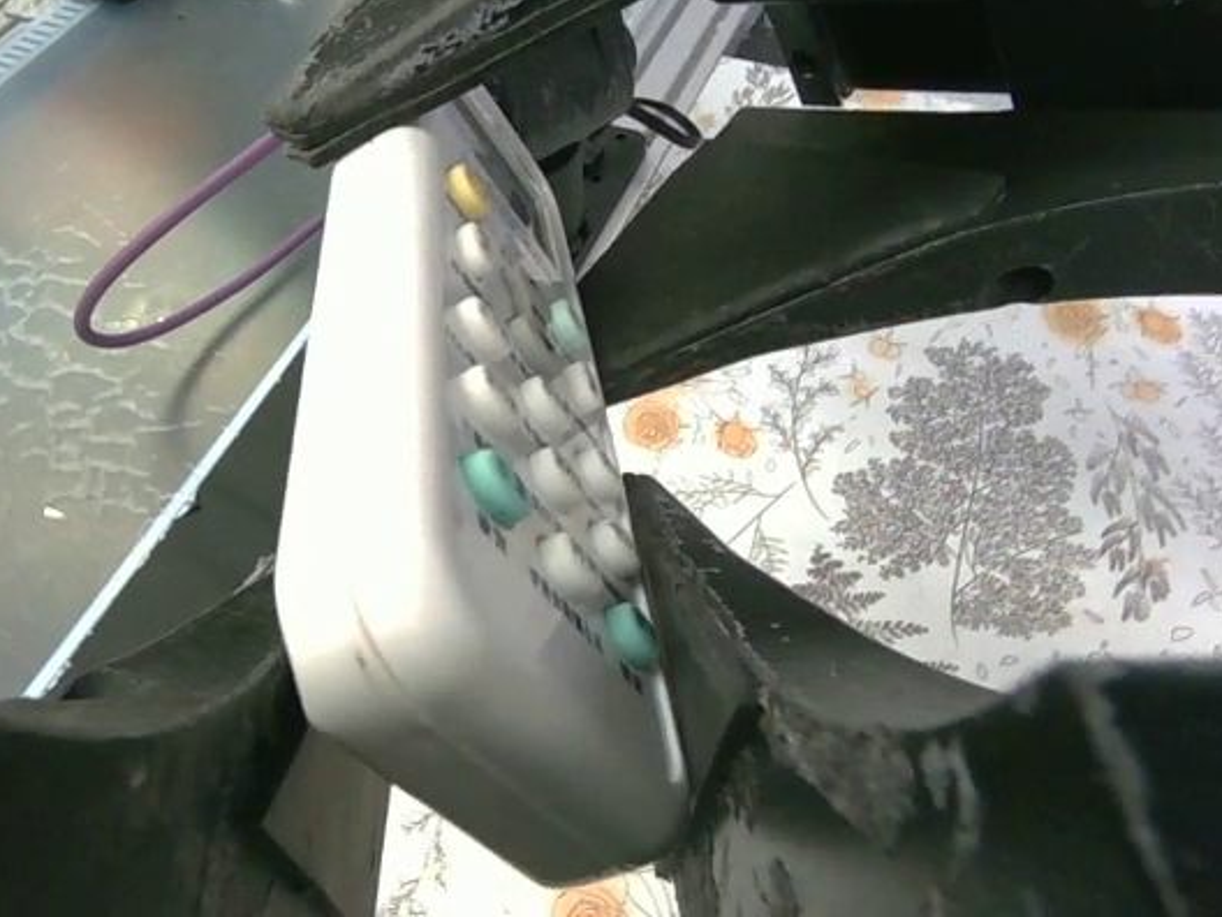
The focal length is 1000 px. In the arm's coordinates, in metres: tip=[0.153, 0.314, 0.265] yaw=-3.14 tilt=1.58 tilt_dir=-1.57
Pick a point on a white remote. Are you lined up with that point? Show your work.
White remote: at (466, 628)
Going straight down, the gripper lands at: (515, 495)
Offset right in the image ≈ 0.002 m
Offset up in the image ≈ -0.051 m
Image right, in the arm's axes = (cos(yaw), sin(yaw)) = (cos(-3.14), sin(-3.14)) = (-1.000, -0.002)
Image up, in the arm's axes = (-sin(yaw), cos(yaw)) = (0.002, -1.000)
Move = offset right × image right + offset up × image up = 0.002 × (-1.000, -0.002) + (-0.051) × (0.002, -1.000) = (-0.002, 0.051) m
New position = tip + move = (0.153, 0.314) + (-0.002, 0.051) = (0.151, 0.365) m
Distance to move = √((-0.002)² + 0.051²) = 0.051 m
Lined up (within 0.02 m)? 0.051 ≥ 0.02, so no
